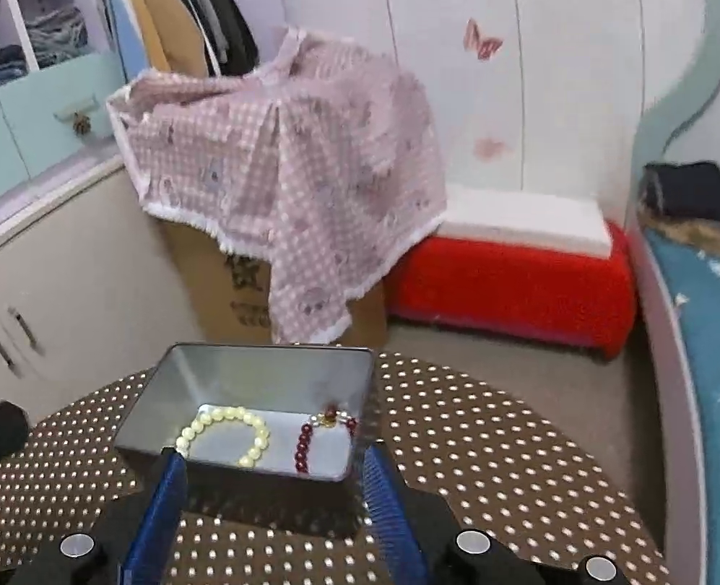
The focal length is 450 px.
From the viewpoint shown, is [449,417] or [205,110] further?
[205,110]

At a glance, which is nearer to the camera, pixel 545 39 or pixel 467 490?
pixel 467 490

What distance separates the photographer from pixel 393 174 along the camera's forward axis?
1142 mm

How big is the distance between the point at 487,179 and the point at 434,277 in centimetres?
43.5

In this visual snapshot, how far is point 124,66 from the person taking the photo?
0.961 meters

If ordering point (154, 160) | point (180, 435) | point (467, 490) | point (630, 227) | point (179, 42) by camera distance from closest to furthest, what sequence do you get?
point (467, 490) → point (180, 435) → point (154, 160) → point (179, 42) → point (630, 227)

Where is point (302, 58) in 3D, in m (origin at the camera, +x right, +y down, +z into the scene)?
(-0.144, -0.747, 1.271)

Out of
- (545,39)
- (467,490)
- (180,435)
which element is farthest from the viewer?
(545,39)

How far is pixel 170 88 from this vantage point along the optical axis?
0.946 meters

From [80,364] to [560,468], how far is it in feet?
3.217

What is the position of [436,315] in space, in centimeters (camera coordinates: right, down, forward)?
(24.4, 7.0, 140.6)

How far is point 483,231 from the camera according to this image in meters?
1.247

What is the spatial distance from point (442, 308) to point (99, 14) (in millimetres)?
1313

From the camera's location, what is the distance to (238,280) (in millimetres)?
1078

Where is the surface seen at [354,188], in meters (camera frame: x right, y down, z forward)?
(-0.006, -0.236, 0.994)

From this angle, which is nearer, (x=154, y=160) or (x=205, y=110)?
(x=205, y=110)

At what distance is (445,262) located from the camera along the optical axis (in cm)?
128.6

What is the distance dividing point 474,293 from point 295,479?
117.6cm

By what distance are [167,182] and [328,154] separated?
0.373 m

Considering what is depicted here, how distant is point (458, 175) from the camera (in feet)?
4.900

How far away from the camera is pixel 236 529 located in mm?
240

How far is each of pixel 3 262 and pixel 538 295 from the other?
1335mm

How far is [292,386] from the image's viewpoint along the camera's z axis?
300 millimetres
